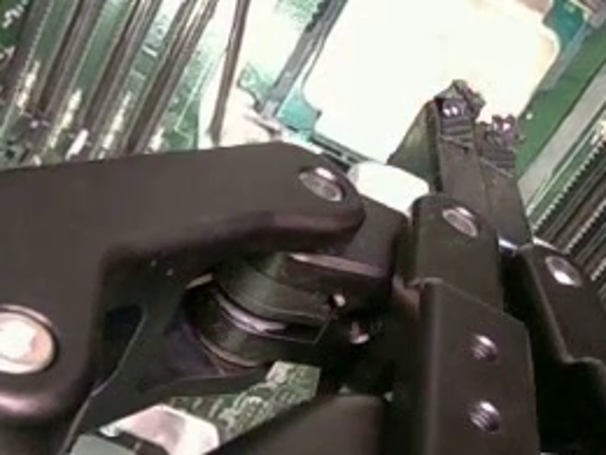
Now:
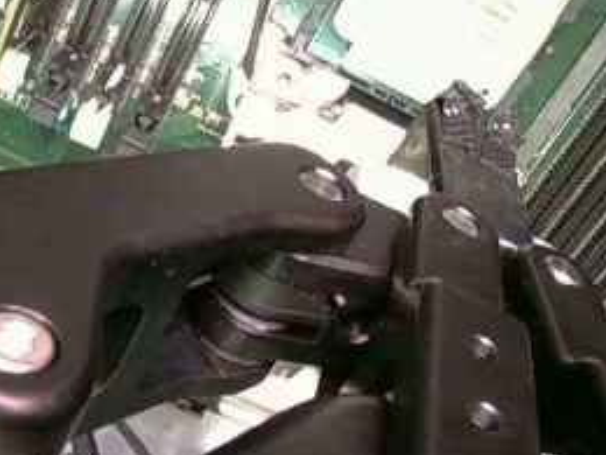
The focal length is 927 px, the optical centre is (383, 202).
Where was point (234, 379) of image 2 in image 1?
on the gripper
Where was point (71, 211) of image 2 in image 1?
on the gripper
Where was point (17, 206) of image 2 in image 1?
on the gripper
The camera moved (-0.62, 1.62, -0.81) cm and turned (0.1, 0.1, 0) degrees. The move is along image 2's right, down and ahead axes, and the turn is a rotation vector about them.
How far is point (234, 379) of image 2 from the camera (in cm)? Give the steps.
Same point in image 1: it moves with the camera, so can't triangulate
Depth ~ 11.1 cm
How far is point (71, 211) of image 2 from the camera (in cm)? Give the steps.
Same point in image 1: it moves with the camera, so can't triangulate
Depth ~ 8.9 cm
